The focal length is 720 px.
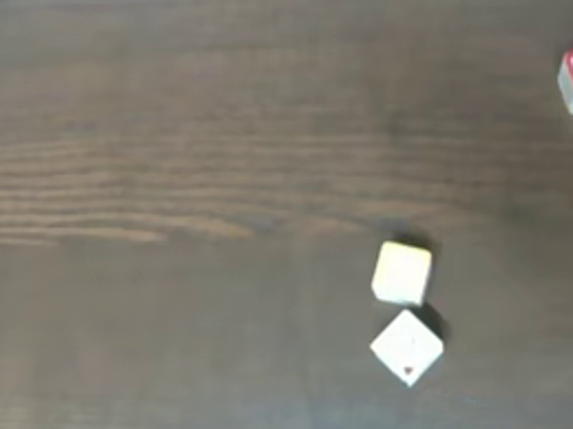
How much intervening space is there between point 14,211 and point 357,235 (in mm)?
246

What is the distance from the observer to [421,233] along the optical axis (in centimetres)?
45.8

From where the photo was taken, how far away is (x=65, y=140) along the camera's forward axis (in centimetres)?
53.6

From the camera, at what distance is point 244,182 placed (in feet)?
1.626

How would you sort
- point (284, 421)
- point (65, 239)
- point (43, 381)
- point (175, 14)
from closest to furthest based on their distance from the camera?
point (284, 421) → point (43, 381) → point (65, 239) → point (175, 14)

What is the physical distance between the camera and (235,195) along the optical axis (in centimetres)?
49.4

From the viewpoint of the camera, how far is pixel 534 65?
481 millimetres

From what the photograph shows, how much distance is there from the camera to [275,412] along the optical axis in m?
0.440

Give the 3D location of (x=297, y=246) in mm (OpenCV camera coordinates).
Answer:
(8, 21, 473)

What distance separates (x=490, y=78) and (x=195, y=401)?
28.8 centimetres

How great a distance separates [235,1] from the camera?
1.795ft

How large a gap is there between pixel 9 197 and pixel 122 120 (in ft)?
0.318

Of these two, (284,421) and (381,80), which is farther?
(381,80)

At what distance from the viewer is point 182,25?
549 millimetres

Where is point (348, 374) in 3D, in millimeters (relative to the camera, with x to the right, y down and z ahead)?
(39, 98, 438)

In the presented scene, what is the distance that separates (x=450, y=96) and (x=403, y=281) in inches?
5.65

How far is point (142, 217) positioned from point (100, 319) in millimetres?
74

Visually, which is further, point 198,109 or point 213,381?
point 198,109

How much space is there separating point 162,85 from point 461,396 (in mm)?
303

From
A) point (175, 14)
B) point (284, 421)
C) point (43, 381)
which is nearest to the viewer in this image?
point (284, 421)

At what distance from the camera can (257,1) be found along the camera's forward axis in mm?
543

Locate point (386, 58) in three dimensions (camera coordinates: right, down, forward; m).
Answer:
(0.071, -0.110, 0.505)

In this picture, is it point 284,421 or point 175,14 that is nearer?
point 284,421
